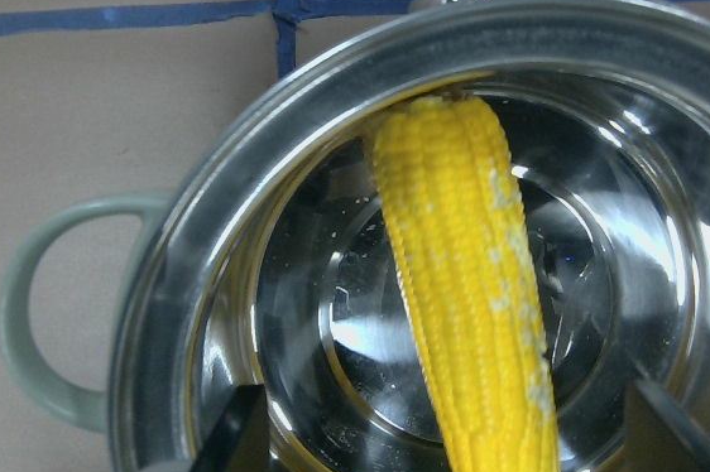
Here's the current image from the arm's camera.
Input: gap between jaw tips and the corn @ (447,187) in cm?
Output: approximately 6.9 cm
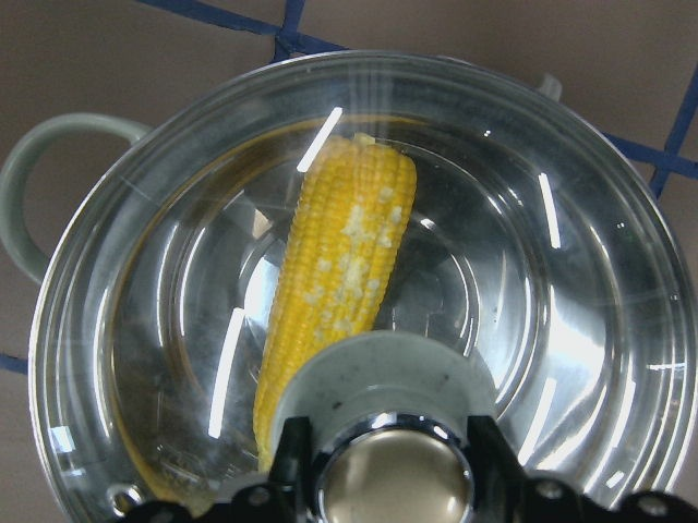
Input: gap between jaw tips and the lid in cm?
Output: approximately 13.4 cm
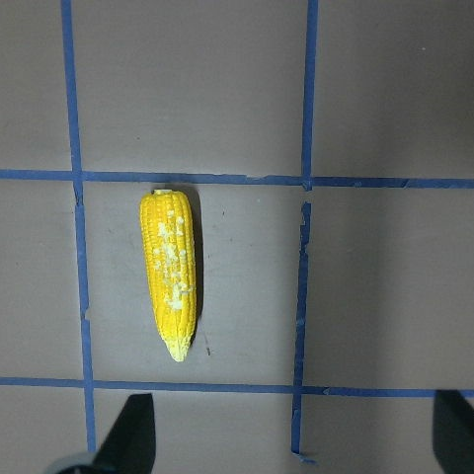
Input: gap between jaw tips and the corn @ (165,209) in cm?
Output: approximately 30.5 cm
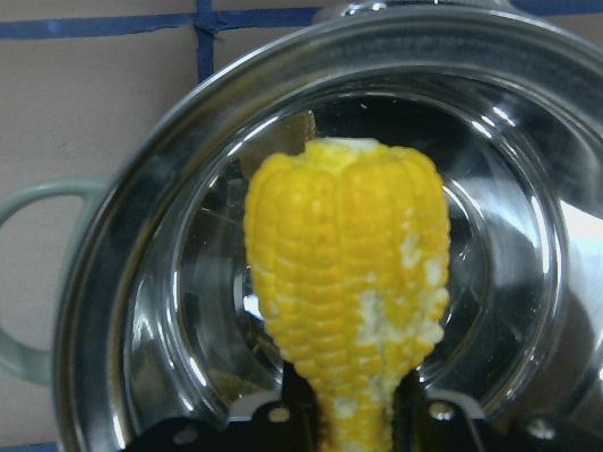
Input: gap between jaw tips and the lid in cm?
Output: approximately 13.8 cm
